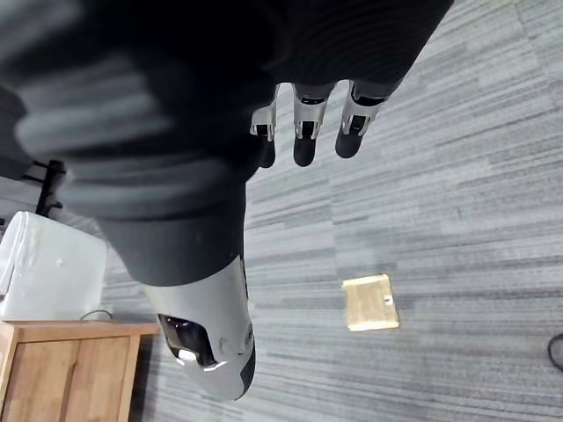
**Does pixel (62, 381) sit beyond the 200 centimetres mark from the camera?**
No

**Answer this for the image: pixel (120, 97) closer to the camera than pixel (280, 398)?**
Yes

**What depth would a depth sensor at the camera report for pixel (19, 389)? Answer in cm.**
63.2

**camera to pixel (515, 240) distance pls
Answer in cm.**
50.1

